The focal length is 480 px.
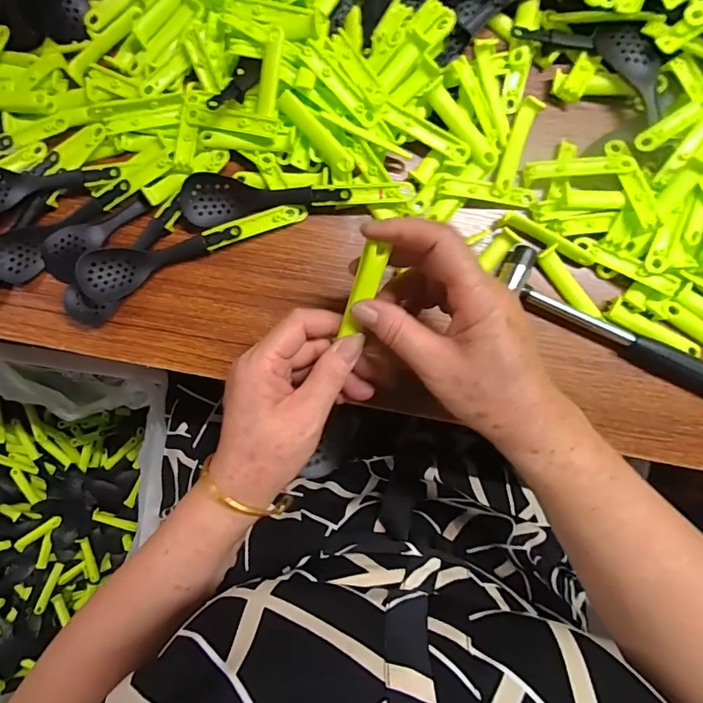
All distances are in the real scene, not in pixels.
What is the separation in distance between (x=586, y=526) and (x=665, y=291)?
0.200 m

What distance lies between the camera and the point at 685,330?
15.61 inches

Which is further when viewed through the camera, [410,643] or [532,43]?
[532,43]

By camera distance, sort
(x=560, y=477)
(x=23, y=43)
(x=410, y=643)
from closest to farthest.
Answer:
(x=410, y=643) → (x=560, y=477) → (x=23, y=43)

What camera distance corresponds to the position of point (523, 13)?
0.380m

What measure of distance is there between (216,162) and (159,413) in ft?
1.020

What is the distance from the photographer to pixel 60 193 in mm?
362

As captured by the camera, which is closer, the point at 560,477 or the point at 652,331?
the point at 560,477

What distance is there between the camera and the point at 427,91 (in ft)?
1.208

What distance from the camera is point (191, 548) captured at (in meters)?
0.289

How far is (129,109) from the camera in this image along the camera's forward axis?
1.162 feet

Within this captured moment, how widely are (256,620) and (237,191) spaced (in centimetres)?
29.8

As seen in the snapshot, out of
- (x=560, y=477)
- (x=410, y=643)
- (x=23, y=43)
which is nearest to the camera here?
(x=410, y=643)

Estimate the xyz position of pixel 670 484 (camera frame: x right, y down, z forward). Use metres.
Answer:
(0.676, 0.286, 1.137)

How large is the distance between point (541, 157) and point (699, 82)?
4.29 inches

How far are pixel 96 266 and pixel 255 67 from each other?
19.6 centimetres

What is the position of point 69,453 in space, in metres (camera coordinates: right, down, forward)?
(-0.471, 0.167, 0.732)

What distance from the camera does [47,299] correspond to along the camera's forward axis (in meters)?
0.365

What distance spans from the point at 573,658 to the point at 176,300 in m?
0.332

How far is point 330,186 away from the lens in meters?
0.370

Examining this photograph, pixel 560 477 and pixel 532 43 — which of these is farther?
pixel 532 43

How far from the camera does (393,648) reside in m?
0.224

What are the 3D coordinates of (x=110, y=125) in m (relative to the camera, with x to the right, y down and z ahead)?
(-0.194, -0.181, 0.354)
